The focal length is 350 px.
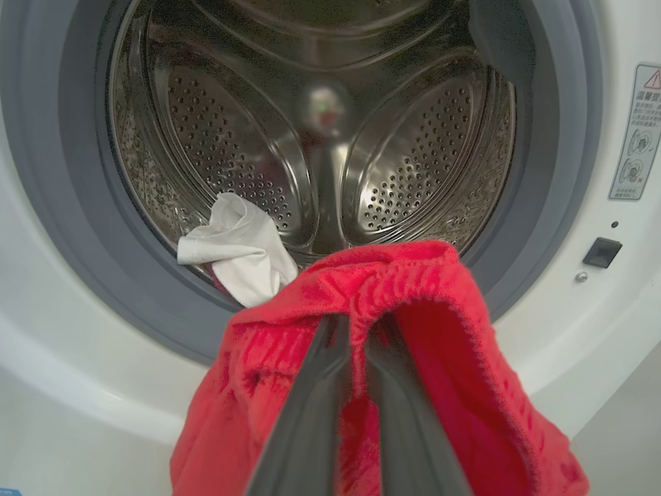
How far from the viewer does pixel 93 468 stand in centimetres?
30.1

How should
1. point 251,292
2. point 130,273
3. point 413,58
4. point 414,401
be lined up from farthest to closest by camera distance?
1. point 413,58
2. point 251,292
3. point 130,273
4. point 414,401

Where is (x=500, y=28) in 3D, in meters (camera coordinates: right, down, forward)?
(0.106, -0.138, 0.208)

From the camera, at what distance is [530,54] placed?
197 millimetres

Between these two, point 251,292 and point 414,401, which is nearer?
point 414,401

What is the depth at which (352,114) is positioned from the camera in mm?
514

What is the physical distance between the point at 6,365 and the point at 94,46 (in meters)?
0.213

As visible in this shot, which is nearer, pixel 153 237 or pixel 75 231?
pixel 75 231

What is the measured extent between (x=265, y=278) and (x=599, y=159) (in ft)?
0.891

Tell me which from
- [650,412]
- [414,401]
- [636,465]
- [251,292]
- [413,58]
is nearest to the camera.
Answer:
[414,401]

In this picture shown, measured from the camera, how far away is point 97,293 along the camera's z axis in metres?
0.236

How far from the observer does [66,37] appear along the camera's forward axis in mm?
171

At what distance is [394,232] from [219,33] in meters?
0.382

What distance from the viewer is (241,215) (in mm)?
341

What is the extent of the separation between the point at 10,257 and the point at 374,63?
436 millimetres

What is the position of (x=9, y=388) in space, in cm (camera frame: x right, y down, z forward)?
(-22.6, 9.9, 25.0)

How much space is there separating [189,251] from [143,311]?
71 millimetres

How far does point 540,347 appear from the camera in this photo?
0.884ft

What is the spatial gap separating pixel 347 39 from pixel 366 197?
22.5 cm

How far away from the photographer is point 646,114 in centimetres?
18.5

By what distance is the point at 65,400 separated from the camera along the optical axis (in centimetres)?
25.9

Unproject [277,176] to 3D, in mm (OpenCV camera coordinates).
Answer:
(-83, -113, 566)

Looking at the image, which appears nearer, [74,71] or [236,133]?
[74,71]
